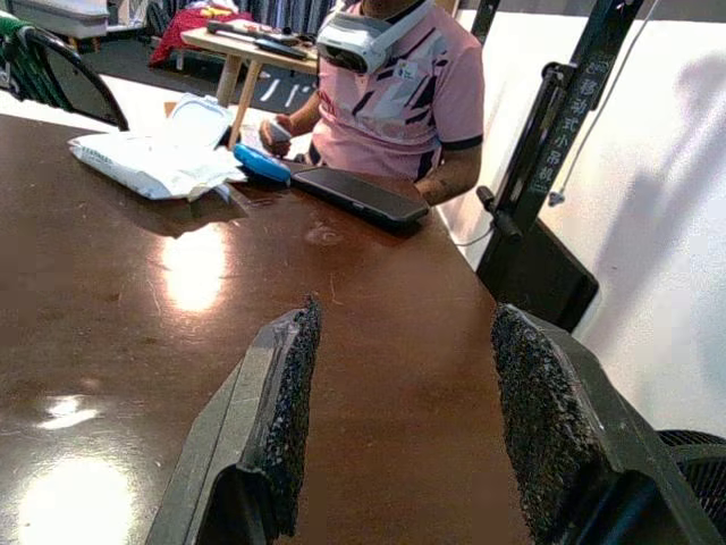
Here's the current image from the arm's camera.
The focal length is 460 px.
**Question:** Of pixel (103, 231) and the person at (397, 80), which sits deeper in the scene? Format: JSON
**Answer:** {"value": "person at (397, 80)"}

**Question:** Pixel (411, 281) vs pixel (533, 220), which is nearer the lens? Format: JSON
**Answer:** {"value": "pixel (411, 281)"}

**Question:** Estimate the true distance between pixel (411, 281) and the person at (397, 80). In cm, please. No need to be exact. Format: JSON
**Answer:** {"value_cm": 59}

**Question:** what is the distance from camera to pixel (609, 66) minus the distance to pixel (50, 526)
In cm, please. No need to be exact. Format: JSON
**Answer:** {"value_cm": 64}

**Question:** Which object lies further away from the lens, pixel (571, 508) or pixel (22, 301)? Format: JSON
**Answer:** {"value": "pixel (22, 301)"}

